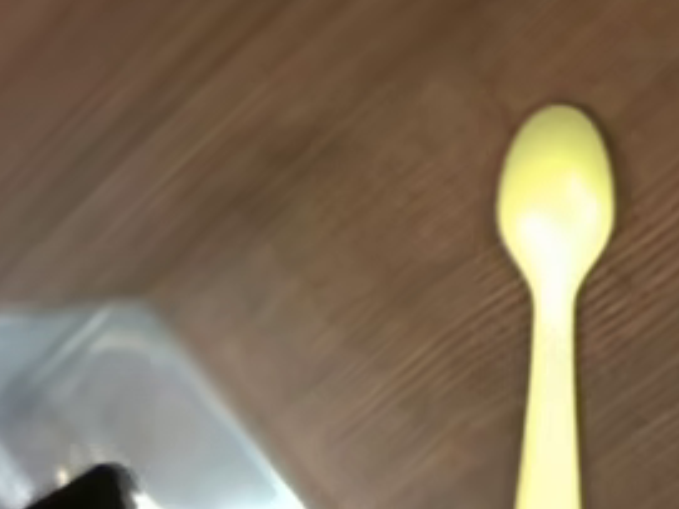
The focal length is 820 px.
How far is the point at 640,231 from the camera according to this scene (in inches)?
9.06

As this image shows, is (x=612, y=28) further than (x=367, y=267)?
No

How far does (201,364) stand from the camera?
11.20 inches

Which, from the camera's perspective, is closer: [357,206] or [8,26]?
[357,206]

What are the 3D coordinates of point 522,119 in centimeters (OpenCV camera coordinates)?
(5.5, -4.1, 23.9)

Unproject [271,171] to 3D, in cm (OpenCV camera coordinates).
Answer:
(-2.1, -2.7, 26.9)

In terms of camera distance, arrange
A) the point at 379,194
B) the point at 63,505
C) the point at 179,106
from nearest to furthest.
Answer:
1. the point at 63,505
2. the point at 379,194
3. the point at 179,106

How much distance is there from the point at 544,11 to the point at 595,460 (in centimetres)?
13.6

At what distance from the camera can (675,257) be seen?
0.746 feet

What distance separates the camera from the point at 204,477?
0.288 meters

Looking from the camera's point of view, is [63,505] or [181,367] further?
[181,367]

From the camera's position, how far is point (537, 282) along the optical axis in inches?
9.23

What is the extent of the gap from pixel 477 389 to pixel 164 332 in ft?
0.356

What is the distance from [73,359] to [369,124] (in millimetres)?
134

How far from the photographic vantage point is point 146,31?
0.280m

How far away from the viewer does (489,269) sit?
0.810ft

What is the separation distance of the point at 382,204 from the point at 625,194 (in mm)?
75

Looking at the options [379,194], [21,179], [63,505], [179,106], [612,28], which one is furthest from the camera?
[21,179]

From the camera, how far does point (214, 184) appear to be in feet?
0.907

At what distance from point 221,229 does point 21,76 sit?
0.091 m

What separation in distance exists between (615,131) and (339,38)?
91mm

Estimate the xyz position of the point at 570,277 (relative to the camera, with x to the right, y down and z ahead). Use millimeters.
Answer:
(67, 7, 230)

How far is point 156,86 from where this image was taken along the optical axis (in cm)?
28.0
